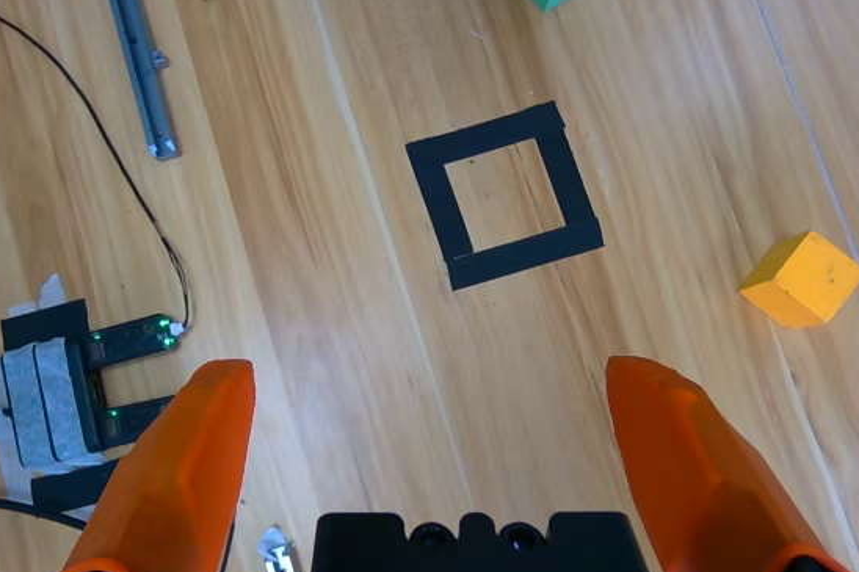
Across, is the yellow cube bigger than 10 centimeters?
no
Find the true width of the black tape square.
10.1 centimeters
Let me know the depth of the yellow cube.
35.3 centimeters
